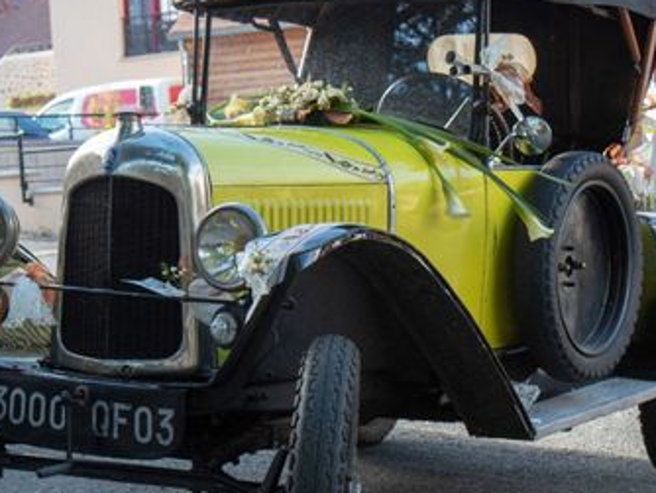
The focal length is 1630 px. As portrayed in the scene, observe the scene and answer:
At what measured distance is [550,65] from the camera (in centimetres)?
715

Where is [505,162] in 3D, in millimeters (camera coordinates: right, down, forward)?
(685, -325, 6273)

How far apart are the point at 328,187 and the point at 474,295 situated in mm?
855

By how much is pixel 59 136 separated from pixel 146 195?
76.9ft

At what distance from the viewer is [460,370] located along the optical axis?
17.3 feet

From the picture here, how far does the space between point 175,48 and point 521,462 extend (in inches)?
1361

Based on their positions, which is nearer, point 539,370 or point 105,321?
point 105,321

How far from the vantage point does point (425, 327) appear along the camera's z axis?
515 centimetres

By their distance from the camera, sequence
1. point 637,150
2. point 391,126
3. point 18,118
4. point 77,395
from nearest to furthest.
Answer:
point 77,395 < point 391,126 < point 637,150 < point 18,118

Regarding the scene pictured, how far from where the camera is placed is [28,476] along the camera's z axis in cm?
678

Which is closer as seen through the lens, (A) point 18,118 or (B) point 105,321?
(B) point 105,321

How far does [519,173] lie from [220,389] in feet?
5.96

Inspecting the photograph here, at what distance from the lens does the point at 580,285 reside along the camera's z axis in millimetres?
6331

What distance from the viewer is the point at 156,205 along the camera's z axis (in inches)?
195

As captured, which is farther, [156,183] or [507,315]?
[507,315]

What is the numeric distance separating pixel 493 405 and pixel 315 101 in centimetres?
129

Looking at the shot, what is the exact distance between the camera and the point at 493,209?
5.94m

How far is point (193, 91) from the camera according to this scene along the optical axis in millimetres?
6995

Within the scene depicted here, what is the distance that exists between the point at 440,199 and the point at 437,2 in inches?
45.4

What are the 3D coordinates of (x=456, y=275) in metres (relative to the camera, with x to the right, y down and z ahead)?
(0.45, 0.10, 5.72)

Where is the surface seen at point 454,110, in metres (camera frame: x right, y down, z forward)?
(0.50, -0.53, 6.37)

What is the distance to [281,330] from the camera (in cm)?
500

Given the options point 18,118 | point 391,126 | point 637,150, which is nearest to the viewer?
point 391,126
